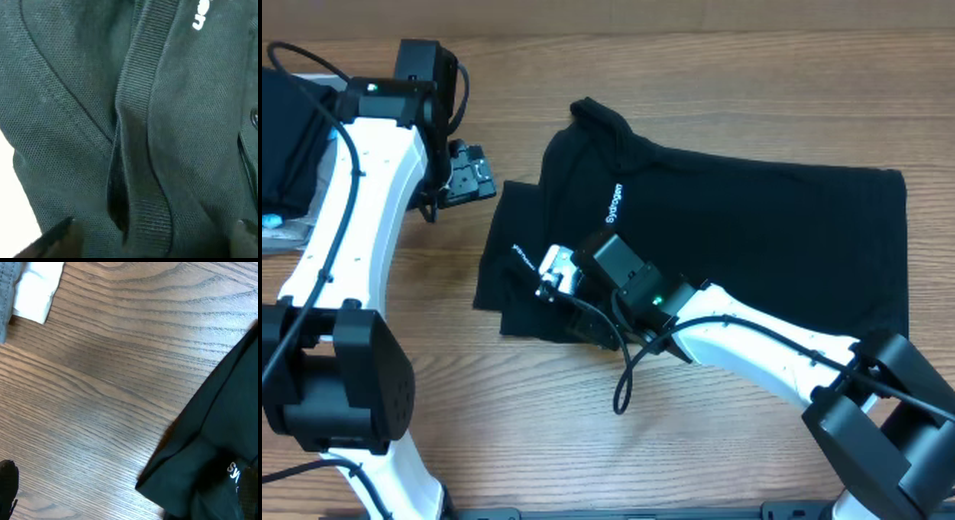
the point at 47,150 depth estimate ... 11.5 centimetres
measured depth of the point at 255,11 ... 13.6 centimetres
distance camera to the point at 227,219 ... 11.4 centimetres
the point at 8,107 depth (from camera) ... 11.3 centimetres
the point at 81,10 camera depth ... 10.8 centimetres
range the point at 81,10 to the point at 227,219 ... 10.2 centimetres
